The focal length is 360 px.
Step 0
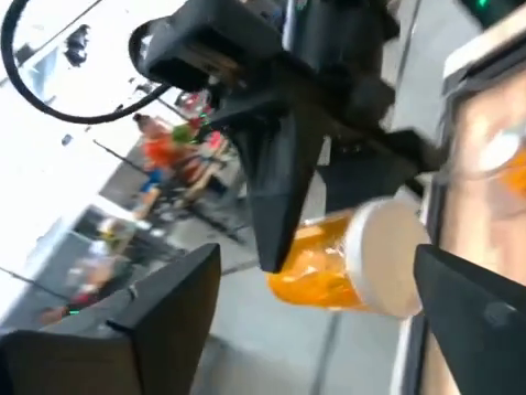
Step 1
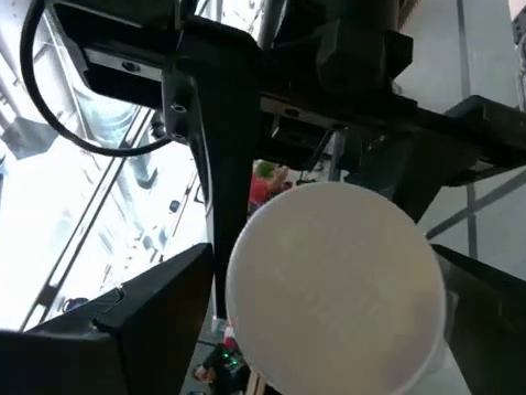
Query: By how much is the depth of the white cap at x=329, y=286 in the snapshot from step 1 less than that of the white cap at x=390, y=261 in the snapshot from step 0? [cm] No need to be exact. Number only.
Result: 6
